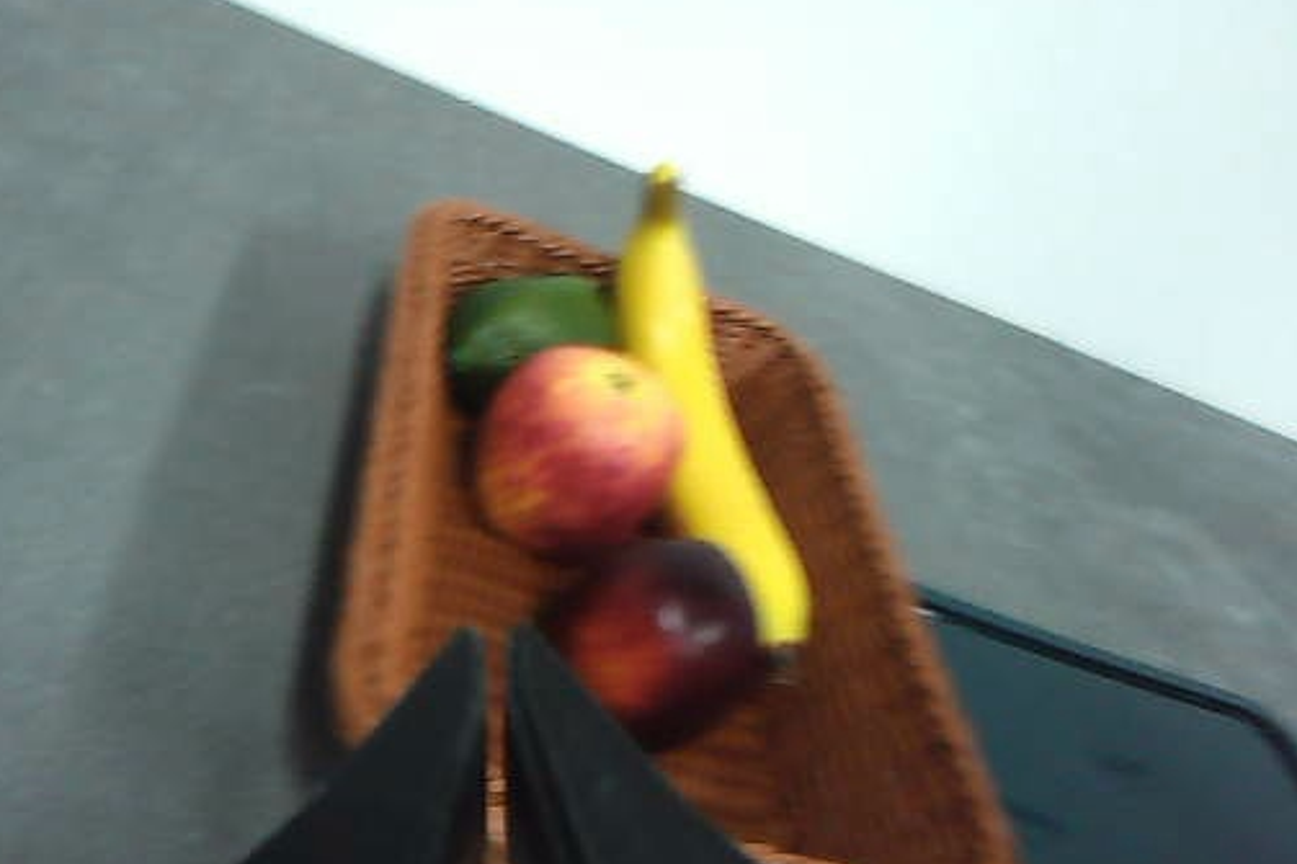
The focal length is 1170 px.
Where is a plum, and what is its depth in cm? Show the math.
Pixel: (663, 640)
Endpoints: (609, 560), (724, 713)
Span in pixels = sqrt((724 - 609)^2 + (713 - 560)^2) = 191 px
True span: about 5.4 cm
Depth = focal length * true span / span in pixels = 1170 * 5.4 / 191 = 33.1 cm
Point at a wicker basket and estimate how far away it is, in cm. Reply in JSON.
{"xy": [403, 537], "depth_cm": 31.6}
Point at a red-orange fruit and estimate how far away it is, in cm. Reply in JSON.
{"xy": [578, 442], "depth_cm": 37.9}
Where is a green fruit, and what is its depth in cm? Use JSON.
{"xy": [527, 331], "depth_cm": 43.8}
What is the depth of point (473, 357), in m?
0.436
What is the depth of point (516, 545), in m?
0.410
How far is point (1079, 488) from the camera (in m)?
0.685
